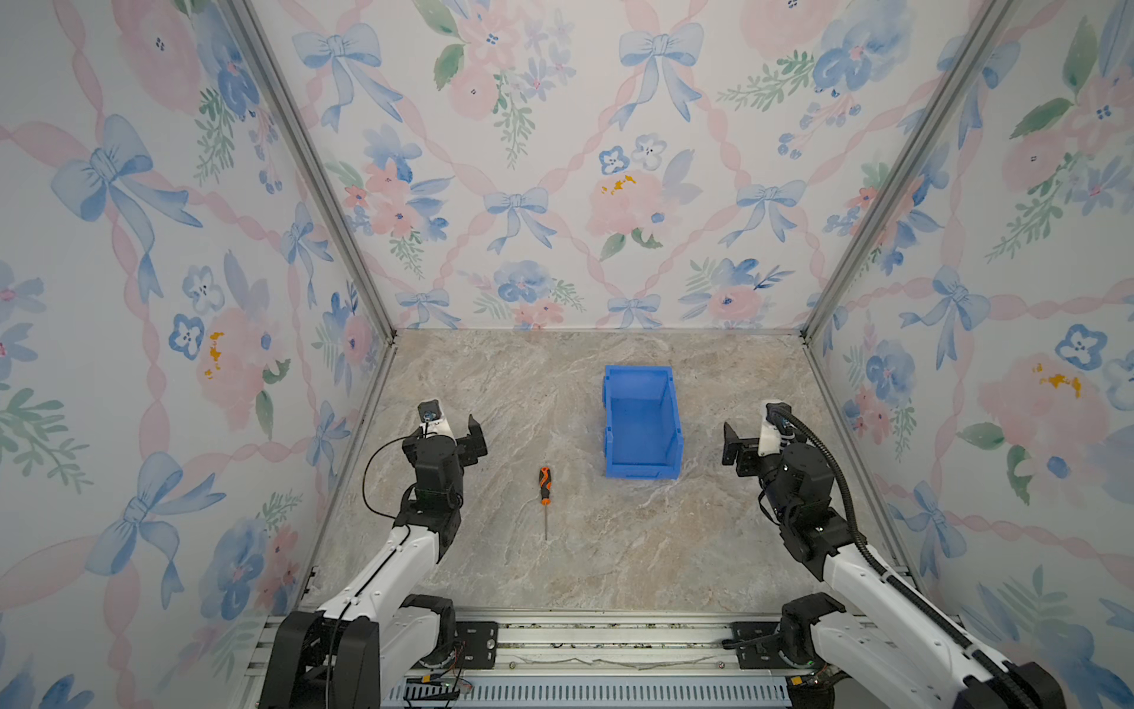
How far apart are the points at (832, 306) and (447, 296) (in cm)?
101.3
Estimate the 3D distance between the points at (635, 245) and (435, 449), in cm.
67.8
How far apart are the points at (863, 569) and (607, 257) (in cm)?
80.7
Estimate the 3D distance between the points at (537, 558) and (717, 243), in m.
0.813
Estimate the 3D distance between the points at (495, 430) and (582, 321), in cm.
40.6
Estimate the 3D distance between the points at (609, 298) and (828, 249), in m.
0.538
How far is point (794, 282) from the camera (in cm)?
113.1
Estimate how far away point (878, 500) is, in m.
0.974
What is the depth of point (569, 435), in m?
1.029
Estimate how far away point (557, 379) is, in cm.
112.7
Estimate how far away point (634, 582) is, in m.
0.824
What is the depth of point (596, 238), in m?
1.042
